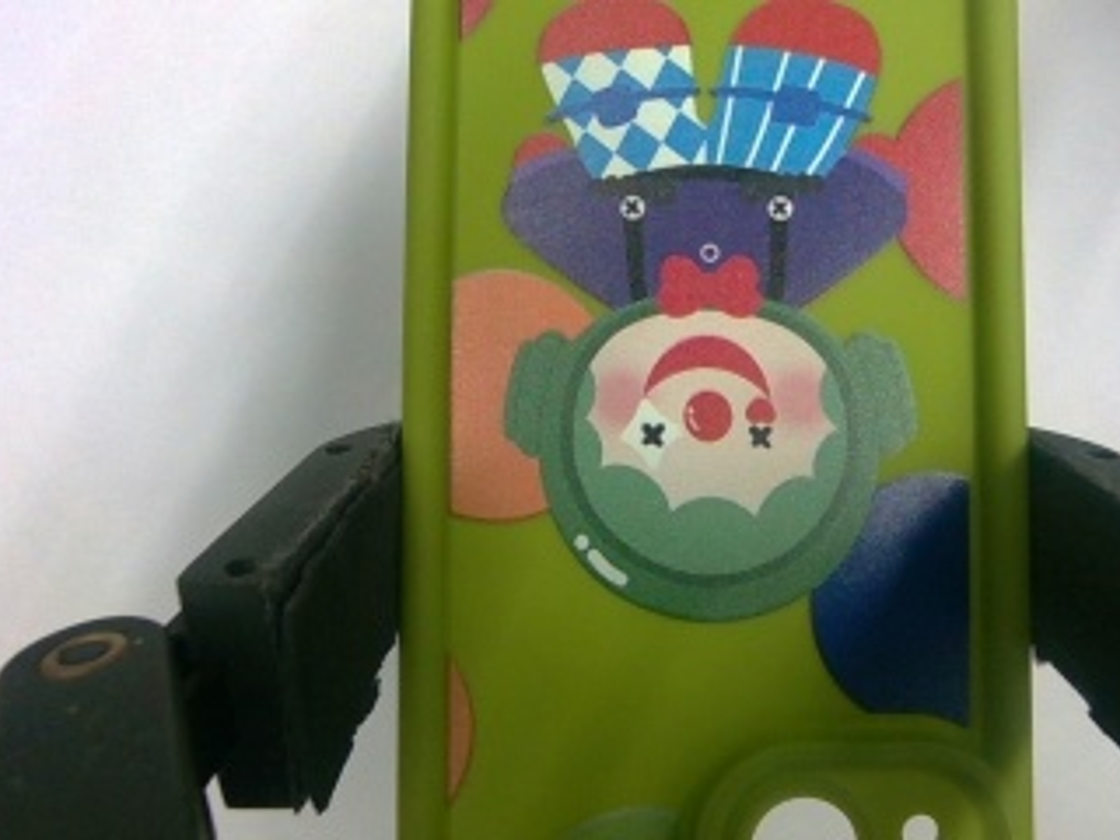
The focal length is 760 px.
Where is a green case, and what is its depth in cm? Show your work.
Position in the image: (715, 421)
Edge pixels: (407, 420), (1023, 420)
Apparent size = 1023 - 407 = 616 px
Real size ~ 6.7 cm
Depth = focal length * real size / apparent size = 760 * 6.7 / 616 = 8.3 cm
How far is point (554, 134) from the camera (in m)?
0.084
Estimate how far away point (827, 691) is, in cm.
8.1
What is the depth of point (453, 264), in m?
0.083
